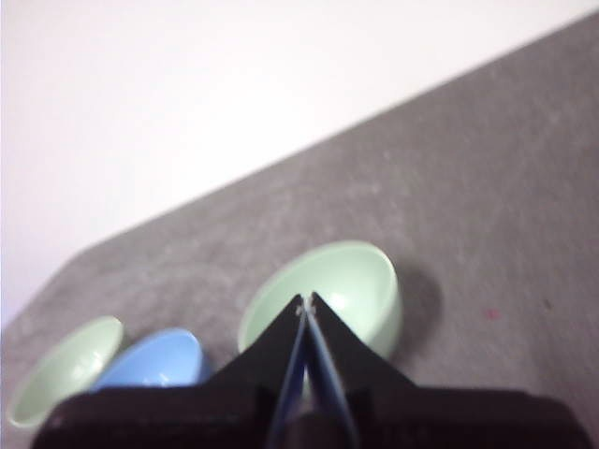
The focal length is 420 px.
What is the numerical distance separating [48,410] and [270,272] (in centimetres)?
28.4

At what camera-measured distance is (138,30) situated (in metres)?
0.752

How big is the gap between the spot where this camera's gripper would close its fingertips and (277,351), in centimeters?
4.1

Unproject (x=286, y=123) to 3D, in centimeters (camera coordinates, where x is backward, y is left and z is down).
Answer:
(-80.5, 3.8, -19.0)

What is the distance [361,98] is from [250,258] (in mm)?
374

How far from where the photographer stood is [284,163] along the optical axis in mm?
836

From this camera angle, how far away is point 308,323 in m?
0.110

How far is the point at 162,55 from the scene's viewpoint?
2.522 ft

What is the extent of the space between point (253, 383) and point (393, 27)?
28.24 inches

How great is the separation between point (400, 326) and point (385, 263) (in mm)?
49

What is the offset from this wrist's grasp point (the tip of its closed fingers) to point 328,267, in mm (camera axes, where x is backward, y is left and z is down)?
(-256, -20, 15)

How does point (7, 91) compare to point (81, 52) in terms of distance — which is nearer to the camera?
point (81, 52)

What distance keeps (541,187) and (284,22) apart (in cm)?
50.7

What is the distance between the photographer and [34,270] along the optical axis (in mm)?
1047

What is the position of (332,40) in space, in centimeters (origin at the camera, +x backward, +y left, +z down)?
(-71.3, -4.3, -30.7)

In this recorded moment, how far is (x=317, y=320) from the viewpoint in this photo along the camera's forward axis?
110 millimetres

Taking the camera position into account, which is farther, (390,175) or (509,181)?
(390,175)

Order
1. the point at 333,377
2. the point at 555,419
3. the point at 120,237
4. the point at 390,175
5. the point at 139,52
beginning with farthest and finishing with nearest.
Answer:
the point at 120,237 > the point at 139,52 > the point at 390,175 > the point at 333,377 > the point at 555,419

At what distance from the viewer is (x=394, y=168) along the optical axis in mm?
568

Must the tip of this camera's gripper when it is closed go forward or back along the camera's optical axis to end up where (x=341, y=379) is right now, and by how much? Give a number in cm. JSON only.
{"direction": "back", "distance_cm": 5.2}

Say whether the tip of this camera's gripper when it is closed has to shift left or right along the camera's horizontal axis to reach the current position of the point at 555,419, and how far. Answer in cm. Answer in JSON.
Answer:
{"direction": "right", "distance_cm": 3.2}

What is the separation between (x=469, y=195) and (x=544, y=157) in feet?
0.263

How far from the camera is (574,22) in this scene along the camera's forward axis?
2.136 ft

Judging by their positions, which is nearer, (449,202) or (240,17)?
(449,202)

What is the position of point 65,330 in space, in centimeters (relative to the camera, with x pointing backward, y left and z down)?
(-69.4, 39.4, 17.6)

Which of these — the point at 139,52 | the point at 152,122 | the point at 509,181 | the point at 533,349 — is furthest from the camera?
the point at 152,122

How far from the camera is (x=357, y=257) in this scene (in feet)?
1.224
